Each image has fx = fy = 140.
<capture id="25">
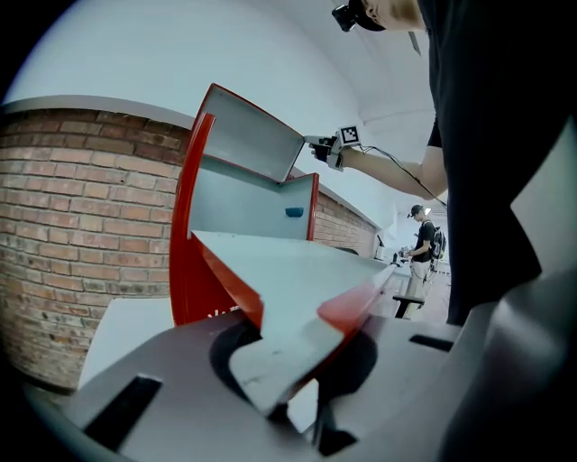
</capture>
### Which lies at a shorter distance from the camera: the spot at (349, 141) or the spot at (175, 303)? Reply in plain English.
Between the spot at (349, 141) and the spot at (175, 303), the one more in the foreground is the spot at (175, 303).

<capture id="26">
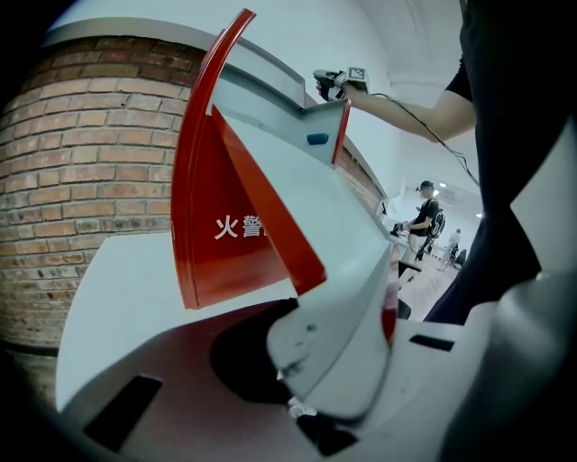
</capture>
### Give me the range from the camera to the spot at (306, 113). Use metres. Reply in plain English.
The scene depth at the spot at (306, 113) is 0.360 m.

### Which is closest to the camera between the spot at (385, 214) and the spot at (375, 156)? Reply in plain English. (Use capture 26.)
Between the spot at (375, 156) and the spot at (385, 214), the nearer to the camera turns out to be the spot at (375, 156).

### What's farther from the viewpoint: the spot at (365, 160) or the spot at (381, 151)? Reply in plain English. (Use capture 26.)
From the camera's viewpoint, the farther of the spot at (365, 160) and the spot at (381, 151) is the spot at (381, 151).

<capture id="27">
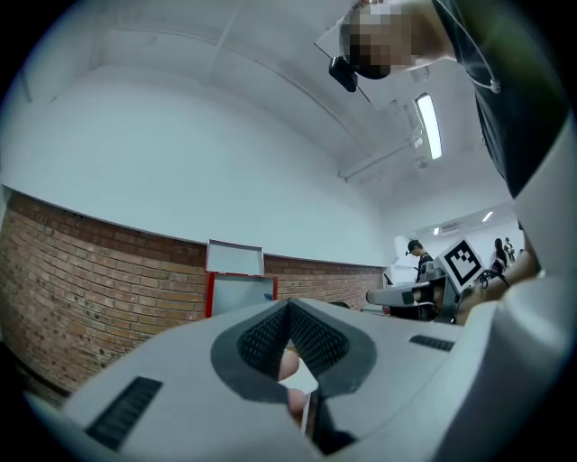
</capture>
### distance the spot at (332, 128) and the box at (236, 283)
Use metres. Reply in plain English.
As the crow flies, the spot at (332, 128) to the box at (236, 283) is 2.194 m.

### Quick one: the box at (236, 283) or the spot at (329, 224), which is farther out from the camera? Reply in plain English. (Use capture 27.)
Of the spot at (329, 224) and the box at (236, 283), the one farther from the camera is the spot at (329, 224).

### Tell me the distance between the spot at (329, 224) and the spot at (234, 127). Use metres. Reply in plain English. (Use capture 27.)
The Euclidean distance from the spot at (329, 224) to the spot at (234, 127) measures 1.408 m.

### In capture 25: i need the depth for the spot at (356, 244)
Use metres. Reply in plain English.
As far as I can tell, the spot at (356, 244) is 1.840 m from the camera.

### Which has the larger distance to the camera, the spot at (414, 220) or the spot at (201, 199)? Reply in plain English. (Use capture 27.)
For the spot at (414, 220) versus the spot at (201, 199), the deeper object is the spot at (414, 220).

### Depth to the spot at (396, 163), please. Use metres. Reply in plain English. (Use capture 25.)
Relative to the camera, the spot at (396, 163) sits at a depth of 0.332 m.

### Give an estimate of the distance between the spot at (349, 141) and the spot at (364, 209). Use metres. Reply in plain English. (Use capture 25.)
The estimated distance from the spot at (364, 209) to the spot at (349, 141) is 1.402 m.

